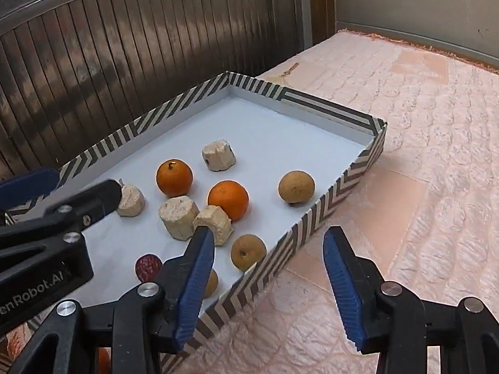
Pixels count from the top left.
What is the distance between the camera and the pale chunk at (177, 214) (m)? 0.21 metres
What is the distance between the camera and the pink quilted cover at (482, 197) (m)? 0.21 metres
What is the distance between the camera and the orange at (229, 195) (m)? 0.21 metres
Can the hand, opened 0.07 metres, get around the orange at (229, 195)? yes
